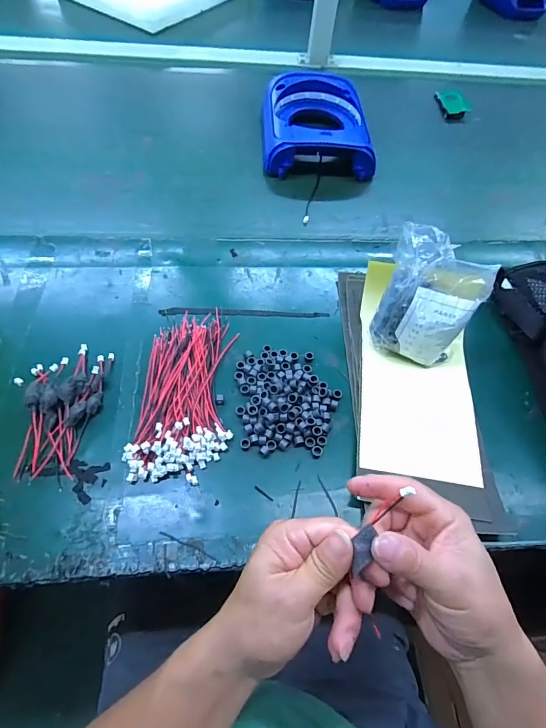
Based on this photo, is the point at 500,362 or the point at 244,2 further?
the point at 244,2

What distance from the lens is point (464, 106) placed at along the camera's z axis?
28.70 inches

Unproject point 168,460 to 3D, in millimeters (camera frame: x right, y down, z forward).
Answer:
(-96, 89, 367)

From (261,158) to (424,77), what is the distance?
409 millimetres

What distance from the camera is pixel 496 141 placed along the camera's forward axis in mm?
722

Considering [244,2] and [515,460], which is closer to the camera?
[515,460]

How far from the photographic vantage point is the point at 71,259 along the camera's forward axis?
1.634 ft

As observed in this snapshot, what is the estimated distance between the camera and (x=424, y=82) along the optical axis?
768mm

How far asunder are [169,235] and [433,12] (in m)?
1.10

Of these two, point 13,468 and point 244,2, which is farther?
point 244,2

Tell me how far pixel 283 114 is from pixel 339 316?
38.5 cm

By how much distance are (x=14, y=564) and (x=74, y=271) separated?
32.4 cm

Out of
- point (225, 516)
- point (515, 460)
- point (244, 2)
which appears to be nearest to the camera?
point (225, 516)

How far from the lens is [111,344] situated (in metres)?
0.44

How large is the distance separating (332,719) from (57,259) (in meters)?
0.57

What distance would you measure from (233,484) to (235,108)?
0.78 m

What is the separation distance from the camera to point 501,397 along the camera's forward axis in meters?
0.44

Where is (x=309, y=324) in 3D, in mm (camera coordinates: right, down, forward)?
(43, -48, 478)

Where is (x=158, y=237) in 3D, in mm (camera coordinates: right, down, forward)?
(-152, -167, 530)

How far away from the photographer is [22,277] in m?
0.48

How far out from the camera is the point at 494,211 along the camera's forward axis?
630 millimetres

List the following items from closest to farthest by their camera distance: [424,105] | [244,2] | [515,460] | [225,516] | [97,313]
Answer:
[225,516], [515,460], [97,313], [424,105], [244,2]

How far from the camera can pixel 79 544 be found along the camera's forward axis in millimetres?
336
